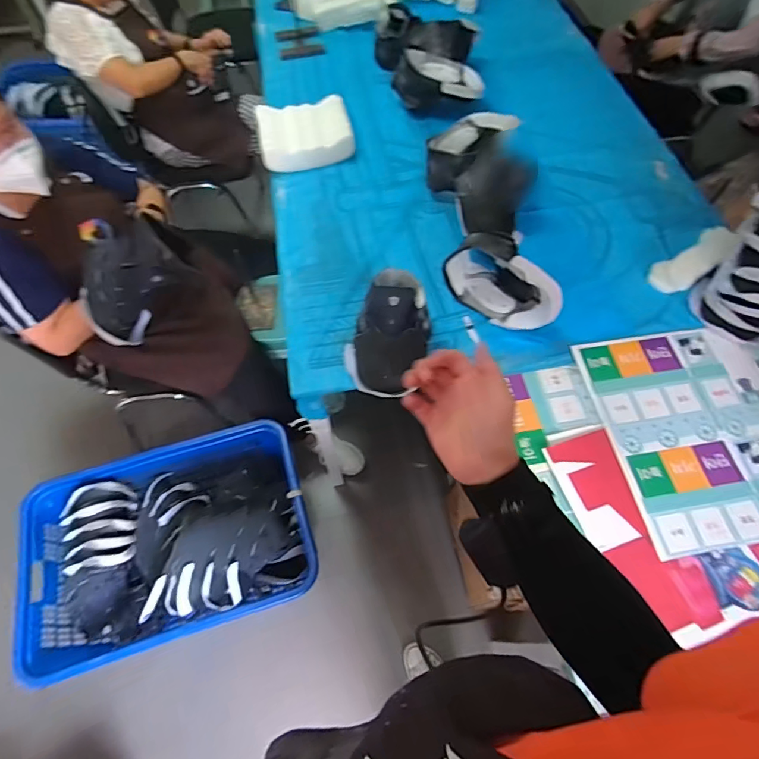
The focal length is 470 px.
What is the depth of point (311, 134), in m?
1.333
